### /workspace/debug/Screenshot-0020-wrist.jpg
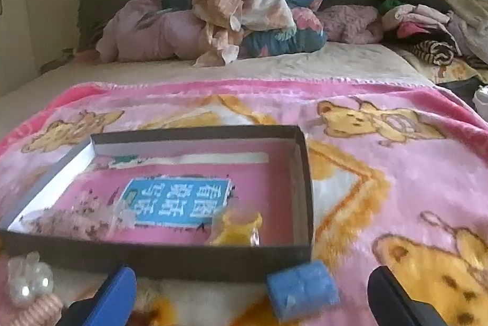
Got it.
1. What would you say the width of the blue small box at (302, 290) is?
roughly 44 mm
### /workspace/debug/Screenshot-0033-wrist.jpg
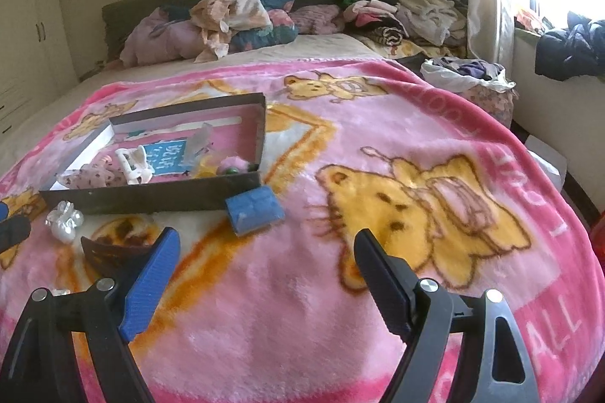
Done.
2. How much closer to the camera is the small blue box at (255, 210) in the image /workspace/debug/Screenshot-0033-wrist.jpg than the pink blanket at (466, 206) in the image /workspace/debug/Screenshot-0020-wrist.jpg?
87 mm
